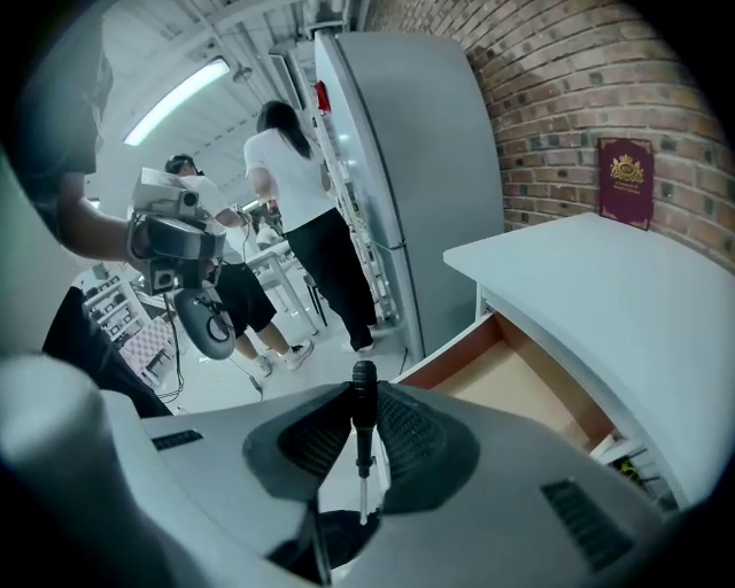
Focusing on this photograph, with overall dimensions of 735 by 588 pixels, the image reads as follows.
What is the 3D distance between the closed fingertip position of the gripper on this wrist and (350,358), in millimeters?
1111

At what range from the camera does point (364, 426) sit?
9.9 centimetres

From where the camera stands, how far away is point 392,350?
109.3cm

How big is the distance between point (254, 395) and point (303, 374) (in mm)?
430

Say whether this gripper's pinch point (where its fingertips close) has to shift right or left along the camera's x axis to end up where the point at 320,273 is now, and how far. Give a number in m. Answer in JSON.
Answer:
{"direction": "left", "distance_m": 0.225}

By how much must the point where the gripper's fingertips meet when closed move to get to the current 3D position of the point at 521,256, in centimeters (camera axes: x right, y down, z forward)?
(24.4, -11.1, 10.0)

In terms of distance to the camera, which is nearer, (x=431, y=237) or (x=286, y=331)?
(x=431, y=237)

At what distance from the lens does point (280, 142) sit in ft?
1.877

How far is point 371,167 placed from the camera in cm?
46.6

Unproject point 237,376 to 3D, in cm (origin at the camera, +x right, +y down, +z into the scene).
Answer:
(-114.1, 72.5, 126.8)

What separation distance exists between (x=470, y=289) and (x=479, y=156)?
556 millimetres

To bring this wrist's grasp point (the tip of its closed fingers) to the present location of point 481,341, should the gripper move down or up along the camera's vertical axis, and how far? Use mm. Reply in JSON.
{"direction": "down", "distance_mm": 46}

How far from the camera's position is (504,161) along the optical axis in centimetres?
50.2

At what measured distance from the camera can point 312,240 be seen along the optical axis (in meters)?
0.798

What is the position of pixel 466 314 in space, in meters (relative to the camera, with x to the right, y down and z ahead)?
(0.511, 0.095, 0.796)

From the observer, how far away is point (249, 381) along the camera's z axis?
1180 millimetres

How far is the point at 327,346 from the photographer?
1.318 meters

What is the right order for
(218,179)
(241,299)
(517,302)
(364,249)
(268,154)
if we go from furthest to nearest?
(218,179)
(364,249)
(241,299)
(268,154)
(517,302)

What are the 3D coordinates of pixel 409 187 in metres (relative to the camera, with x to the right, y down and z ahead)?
(0.146, -0.351, 0.506)

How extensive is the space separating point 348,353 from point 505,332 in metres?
1.044

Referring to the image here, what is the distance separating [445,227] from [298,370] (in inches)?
50.10

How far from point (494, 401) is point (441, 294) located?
1.671 ft

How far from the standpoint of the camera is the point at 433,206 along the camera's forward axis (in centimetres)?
54.2

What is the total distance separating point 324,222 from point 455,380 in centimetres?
81.8

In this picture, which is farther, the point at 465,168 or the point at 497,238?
the point at 465,168

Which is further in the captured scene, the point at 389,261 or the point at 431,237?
the point at 389,261

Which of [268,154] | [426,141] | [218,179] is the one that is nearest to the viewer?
[426,141]
